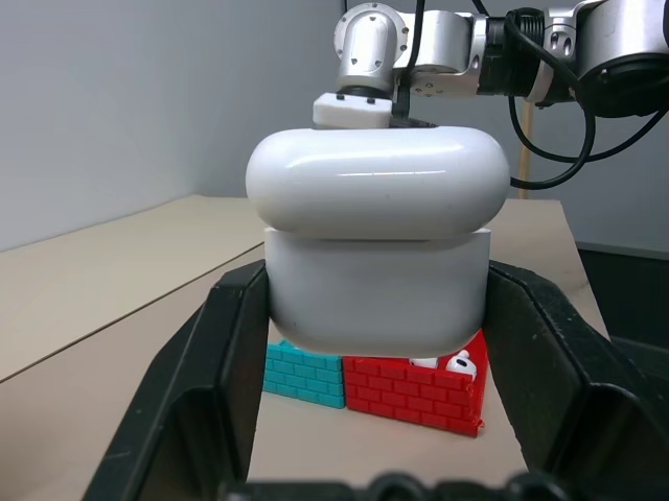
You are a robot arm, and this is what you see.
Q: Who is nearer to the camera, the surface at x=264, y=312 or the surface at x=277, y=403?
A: the surface at x=264, y=312
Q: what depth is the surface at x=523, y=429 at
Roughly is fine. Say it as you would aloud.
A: seven centimetres
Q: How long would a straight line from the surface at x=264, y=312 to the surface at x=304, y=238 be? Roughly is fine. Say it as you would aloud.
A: two centimetres
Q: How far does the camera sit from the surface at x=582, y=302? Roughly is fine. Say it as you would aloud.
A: thirty-three centimetres
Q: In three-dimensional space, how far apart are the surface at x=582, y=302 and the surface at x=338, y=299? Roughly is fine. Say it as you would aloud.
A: thirty-one centimetres
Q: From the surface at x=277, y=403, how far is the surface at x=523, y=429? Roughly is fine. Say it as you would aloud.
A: nineteen centimetres
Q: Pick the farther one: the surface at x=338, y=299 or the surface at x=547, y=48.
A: the surface at x=547, y=48
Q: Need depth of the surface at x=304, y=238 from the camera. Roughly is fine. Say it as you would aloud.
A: nine centimetres
